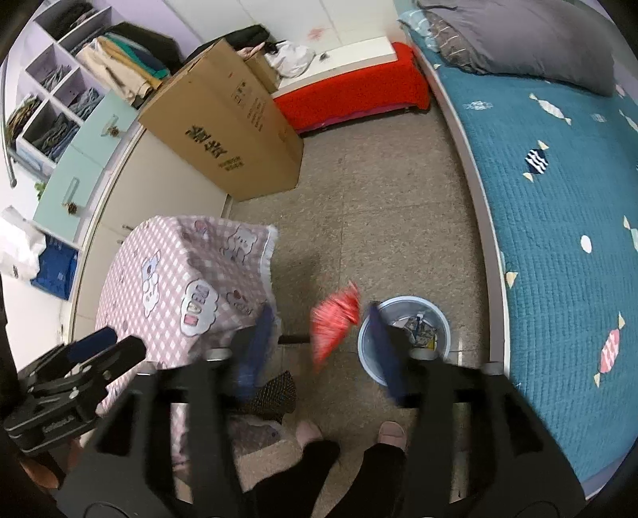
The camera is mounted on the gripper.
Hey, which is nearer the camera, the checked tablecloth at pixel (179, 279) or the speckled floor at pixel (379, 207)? The checked tablecloth is in front.
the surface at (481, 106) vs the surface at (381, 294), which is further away It's the surface at (381, 294).
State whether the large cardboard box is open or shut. Shut
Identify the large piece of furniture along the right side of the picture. It is a bed with a blue quilted cover.
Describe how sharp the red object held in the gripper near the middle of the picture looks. It looks blurry, as if it was moving when the photo was taken.
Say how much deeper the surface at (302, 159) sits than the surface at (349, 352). The surface at (302, 159) sits 51.6 cm further back.
